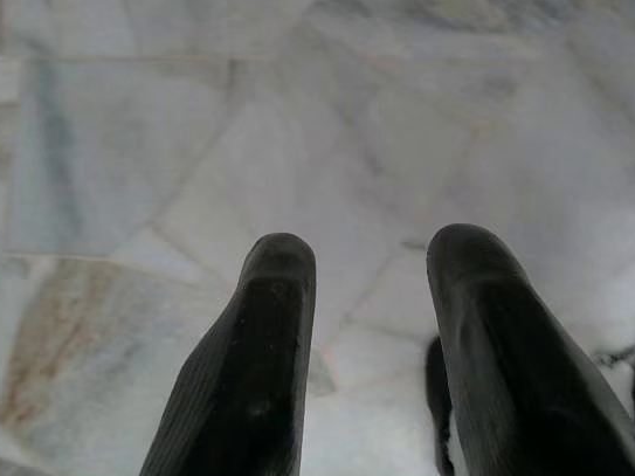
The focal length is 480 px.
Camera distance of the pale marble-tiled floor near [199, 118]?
74.8 cm

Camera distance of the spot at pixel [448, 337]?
9.4 cm

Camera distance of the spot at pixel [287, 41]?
73.1 cm

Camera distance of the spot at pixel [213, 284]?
72.1 cm

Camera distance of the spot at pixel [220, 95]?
74.5 cm

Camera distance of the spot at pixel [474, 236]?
9.5 cm

